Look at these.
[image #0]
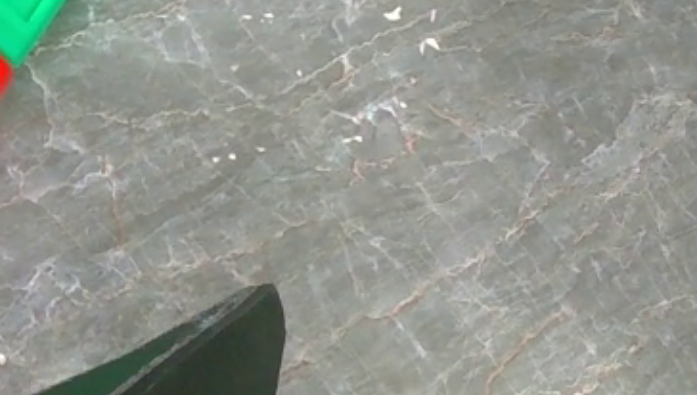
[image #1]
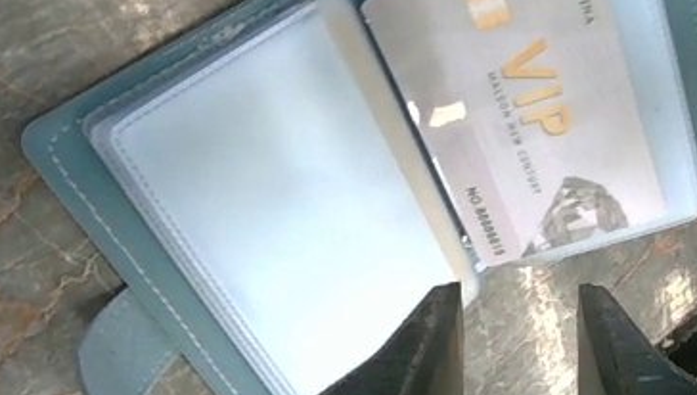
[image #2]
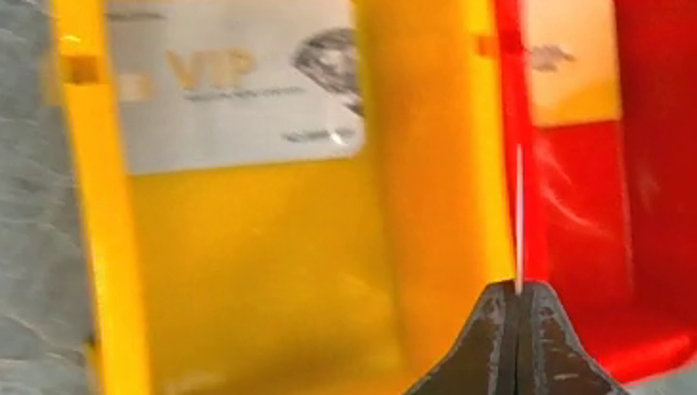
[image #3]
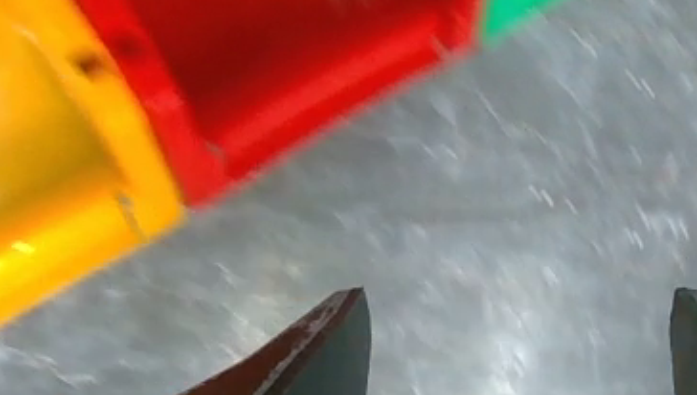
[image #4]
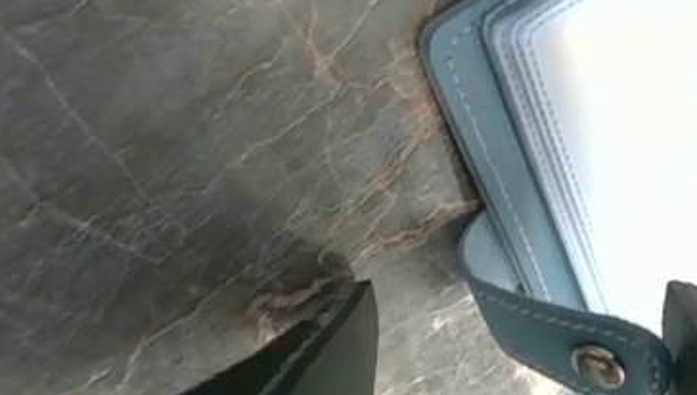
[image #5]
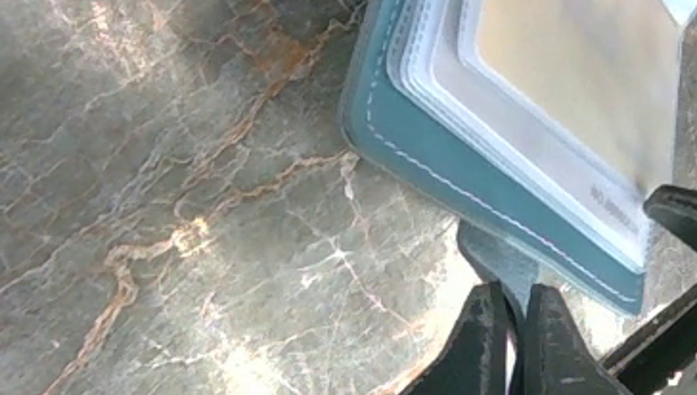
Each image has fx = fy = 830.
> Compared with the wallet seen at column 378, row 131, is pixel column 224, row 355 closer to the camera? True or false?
false
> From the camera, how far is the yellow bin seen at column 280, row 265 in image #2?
30.8 centimeters
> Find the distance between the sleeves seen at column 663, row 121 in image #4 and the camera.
15.8 centimeters
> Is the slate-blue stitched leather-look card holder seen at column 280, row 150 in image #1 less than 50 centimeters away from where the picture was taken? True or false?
true
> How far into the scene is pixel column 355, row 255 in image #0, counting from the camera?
39.6 centimeters
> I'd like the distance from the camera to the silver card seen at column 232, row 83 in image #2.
28.7 centimeters
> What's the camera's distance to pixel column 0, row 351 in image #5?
15.2 centimeters
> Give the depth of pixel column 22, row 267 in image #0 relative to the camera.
36.2 centimeters
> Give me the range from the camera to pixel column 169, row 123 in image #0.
39.6 centimeters
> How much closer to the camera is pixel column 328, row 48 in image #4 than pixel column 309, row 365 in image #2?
18.4 centimeters
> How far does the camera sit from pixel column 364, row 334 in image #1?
21.8 centimeters
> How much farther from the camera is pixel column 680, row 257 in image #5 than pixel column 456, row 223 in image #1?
4.3 centimeters
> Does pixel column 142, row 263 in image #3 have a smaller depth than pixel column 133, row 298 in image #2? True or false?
false
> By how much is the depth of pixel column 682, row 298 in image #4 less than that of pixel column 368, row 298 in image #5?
6.6 centimeters
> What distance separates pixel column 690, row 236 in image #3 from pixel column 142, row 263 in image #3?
26.5 centimeters
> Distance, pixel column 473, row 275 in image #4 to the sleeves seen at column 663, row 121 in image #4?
4.9 centimeters
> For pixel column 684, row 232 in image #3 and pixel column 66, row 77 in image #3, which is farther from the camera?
pixel column 684, row 232 in image #3
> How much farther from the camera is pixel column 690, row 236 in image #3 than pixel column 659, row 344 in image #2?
8.1 centimeters
